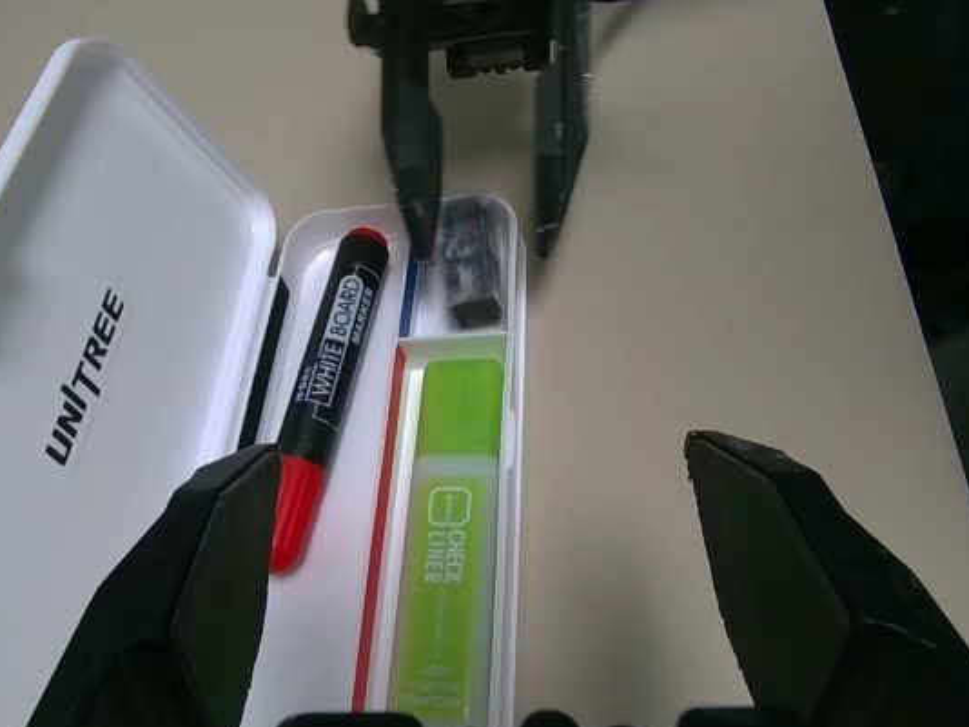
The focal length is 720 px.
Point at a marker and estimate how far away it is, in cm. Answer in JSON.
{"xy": [322, 394], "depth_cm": 22.1}
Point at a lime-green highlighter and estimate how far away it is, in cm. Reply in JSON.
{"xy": [441, 653], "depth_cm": 17.9}
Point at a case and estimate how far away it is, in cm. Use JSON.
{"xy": [107, 258], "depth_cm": 20.1}
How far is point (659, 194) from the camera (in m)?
0.254
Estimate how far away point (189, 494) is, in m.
0.099
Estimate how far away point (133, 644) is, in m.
0.076
